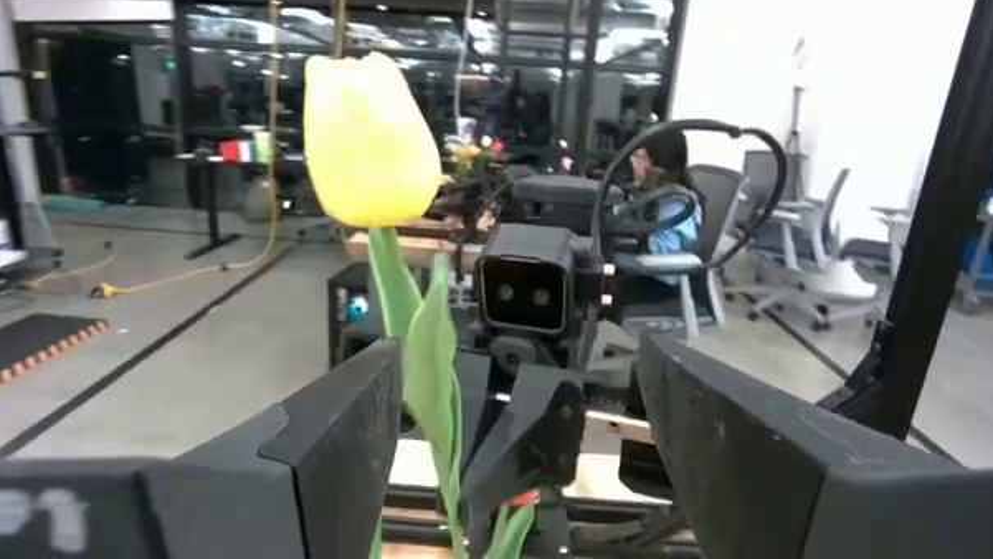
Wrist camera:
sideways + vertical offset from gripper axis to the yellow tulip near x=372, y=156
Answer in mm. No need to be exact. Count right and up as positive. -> -36, 36
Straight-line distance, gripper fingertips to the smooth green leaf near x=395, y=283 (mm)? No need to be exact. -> 64
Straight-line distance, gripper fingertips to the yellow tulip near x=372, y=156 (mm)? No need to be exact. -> 61
